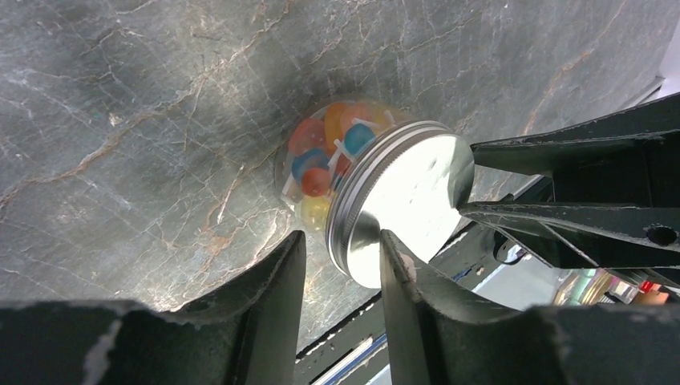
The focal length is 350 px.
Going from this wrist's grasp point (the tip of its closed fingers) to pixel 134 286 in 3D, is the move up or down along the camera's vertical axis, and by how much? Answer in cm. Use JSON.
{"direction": "down", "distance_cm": 2.6}

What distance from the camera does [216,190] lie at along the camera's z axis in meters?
0.167

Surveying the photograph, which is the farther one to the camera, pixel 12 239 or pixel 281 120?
pixel 281 120

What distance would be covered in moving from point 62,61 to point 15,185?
0.154 ft

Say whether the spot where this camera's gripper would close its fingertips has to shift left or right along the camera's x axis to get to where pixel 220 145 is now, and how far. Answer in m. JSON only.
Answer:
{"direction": "left", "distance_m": 0.055}

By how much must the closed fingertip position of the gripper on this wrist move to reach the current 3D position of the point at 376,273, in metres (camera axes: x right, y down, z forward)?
(0.016, 0.018, 0.009)

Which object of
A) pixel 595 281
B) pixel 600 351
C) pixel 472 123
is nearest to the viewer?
pixel 600 351

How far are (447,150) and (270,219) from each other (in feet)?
0.335

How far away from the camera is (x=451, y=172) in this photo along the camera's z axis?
0.160m

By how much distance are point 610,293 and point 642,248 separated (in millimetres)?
734

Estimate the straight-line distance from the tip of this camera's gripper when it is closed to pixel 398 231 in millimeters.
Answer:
27

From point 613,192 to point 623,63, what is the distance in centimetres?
32.9

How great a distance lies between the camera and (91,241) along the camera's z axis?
143 mm

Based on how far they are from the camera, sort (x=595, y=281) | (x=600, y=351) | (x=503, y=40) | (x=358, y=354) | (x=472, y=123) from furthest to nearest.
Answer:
1. (x=595, y=281)
2. (x=358, y=354)
3. (x=472, y=123)
4. (x=503, y=40)
5. (x=600, y=351)

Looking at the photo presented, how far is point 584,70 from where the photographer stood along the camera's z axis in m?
0.350

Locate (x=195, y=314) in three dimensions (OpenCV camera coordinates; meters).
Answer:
(-0.028, 0.022, 0.064)

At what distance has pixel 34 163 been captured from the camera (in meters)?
0.121

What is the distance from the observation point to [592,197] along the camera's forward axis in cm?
18.9

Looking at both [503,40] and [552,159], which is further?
[503,40]

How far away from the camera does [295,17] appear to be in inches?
5.99

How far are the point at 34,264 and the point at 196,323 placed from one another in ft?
0.458

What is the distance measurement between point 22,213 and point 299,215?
0.106 metres

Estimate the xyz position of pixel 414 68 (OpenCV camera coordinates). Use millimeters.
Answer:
(42, -76, 209)

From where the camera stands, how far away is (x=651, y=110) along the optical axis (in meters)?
0.158

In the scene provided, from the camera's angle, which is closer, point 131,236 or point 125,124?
point 125,124

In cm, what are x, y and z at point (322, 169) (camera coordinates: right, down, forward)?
(-1.0, -1.0, 15.1)

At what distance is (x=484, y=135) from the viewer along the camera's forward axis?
11.44 inches
